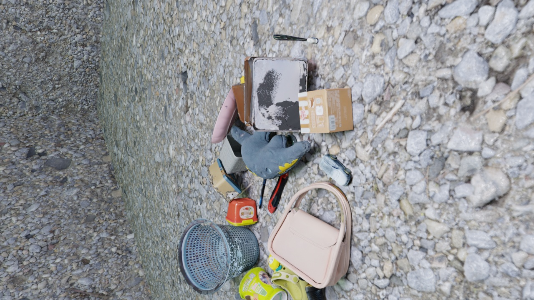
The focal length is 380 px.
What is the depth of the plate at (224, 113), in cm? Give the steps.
Edges: (232, 89), (214, 143)
Actual size parallel to the image plane ≈ 17.9 cm
Size in the image = sqrt((232 - 214)^2 + (143 - 89)^2) = 57 px
Distance from the camera = focal length * actual size / size in the image = 380 * 17.9 / 57 = 119.3 cm
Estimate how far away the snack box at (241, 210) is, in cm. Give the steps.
Edges: (225, 218), (257, 218)
Actual size parallel to the image plane ≈ 10.4 cm
Size in the image = 257 - 225 = 32 px
Distance from the camera = focal length * actual size / size in the image = 380 * 10.4 / 32 = 123.5 cm
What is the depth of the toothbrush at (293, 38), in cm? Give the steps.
Edges: (273, 36), (318, 41)
Actual size parallel to the image plane ≈ 11.6 cm
Size in the image = sqrt((318 - 273)^2 + (41 - 36)^2) = 45 px
Distance from the camera = focal length * actual size / size in the image = 380 * 11.6 / 45 = 98.0 cm
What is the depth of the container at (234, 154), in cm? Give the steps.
Edges: (228, 134), (238, 172)
Actual size parallel to the image plane ≈ 12.6 cm
Size in the image = sqrt((238 - 228)^2 + (172 - 134)^2) = 39 px
Distance from the camera = focal length * actual size / size in the image = 380 * 12.6 / 39 = 122.8 cm
